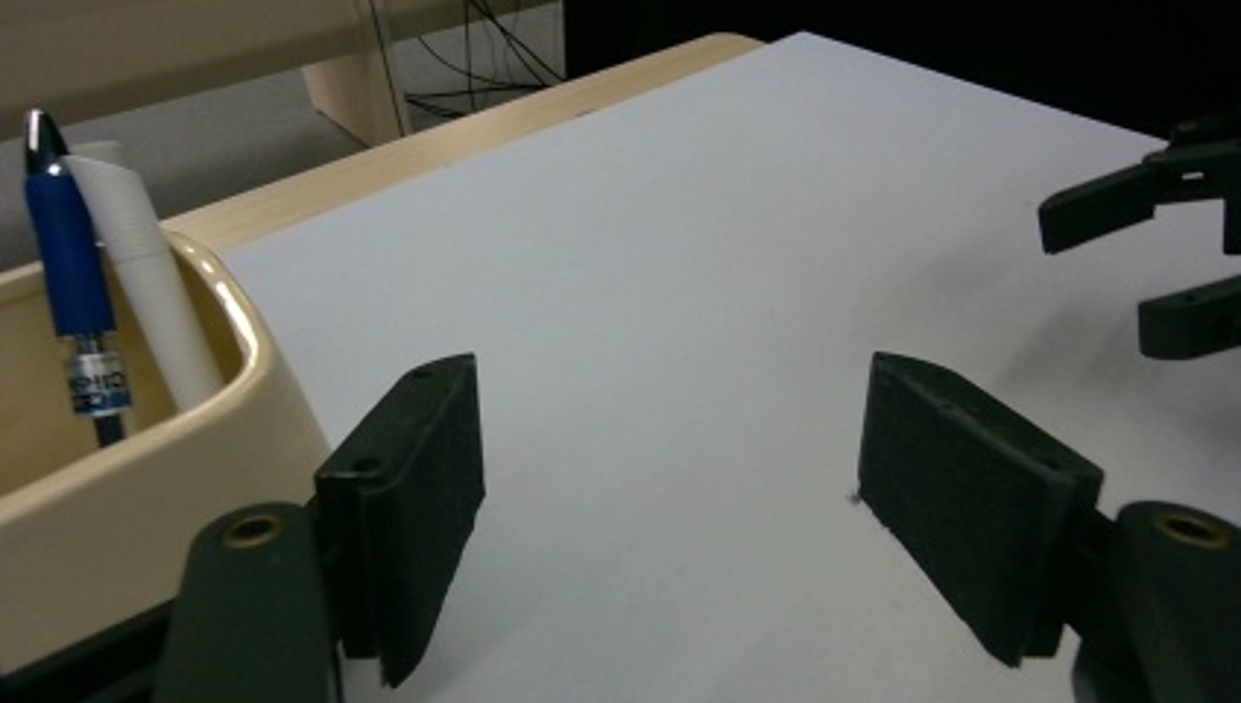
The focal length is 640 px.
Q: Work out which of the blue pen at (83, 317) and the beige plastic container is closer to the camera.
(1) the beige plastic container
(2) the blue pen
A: (1)
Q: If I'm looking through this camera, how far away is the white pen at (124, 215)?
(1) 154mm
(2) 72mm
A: (1)
